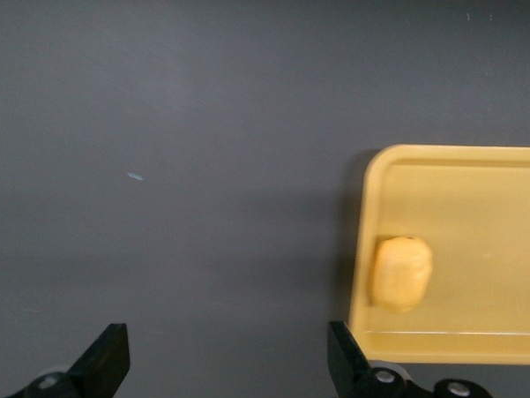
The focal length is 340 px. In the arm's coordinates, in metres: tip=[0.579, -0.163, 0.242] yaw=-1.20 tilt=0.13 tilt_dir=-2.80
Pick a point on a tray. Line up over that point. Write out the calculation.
Tray: at (477, 203)
Spot straight below the gripper: (242, 223)
Offset right in the image ≈ 0.274 m
Offset up in the image ≈ 0.020 m
Image right, in the arm's axes = (cos(yaw), sin(yaw)) = (cos(-1.20), sin(-1.20)) = (0.362, -0.932)
Image up, in the arm's axes = (-sin(yaw), cos(yaw)) = (0.932, 0.362)
Move = offset right · image right + offset up · image up = 0.274 · (0.362, -0.932) + 0.020 · (0.932, 0.362) = (0.118, -0.248) m
Target = tip + move = (0.579, -0.163) + (0.118, -0.248) = (0.697, -0.411) m
Length of the move = √(0.118² + (-0.248)²) = 0.275 m
Lined up to begin with (within 0.02 m)? 0.275 ≥ 0.02, so no
